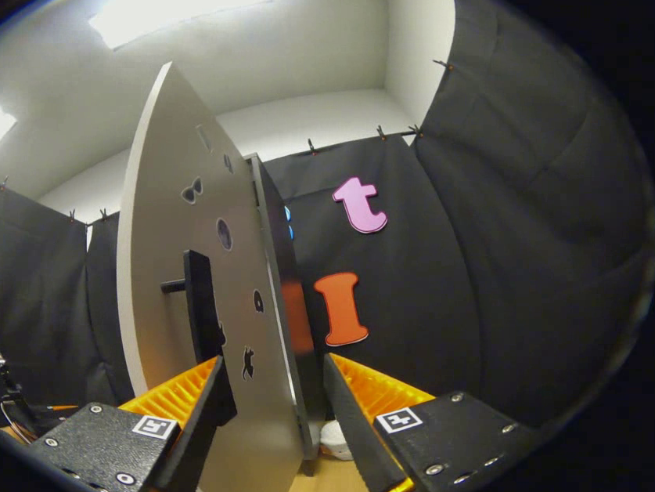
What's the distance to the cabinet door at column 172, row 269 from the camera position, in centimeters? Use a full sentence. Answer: Seen from the camera, the cabinet door at column 172, row 269 lies at a depth of 16.1 cm.
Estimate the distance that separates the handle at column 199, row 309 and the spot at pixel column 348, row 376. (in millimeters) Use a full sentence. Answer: Going straight from the handle at column 199, row 309 to the spot at pixel column 348, row 376 covers 109 mm.
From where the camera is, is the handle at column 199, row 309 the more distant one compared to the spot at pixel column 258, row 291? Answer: No
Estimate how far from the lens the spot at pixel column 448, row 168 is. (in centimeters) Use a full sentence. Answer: The spot at pixel column 448, row 168 has a depth from the camera of 85.4 cm.
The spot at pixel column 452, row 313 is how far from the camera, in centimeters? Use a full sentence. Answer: The spot at pixel column 452, row 313 appears at a camera distance of 75.1 cm.
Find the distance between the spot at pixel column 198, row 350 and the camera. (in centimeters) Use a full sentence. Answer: Along the camera's viewing axis, the spot at pixel column 198, row 350 is 13.3 cm out.
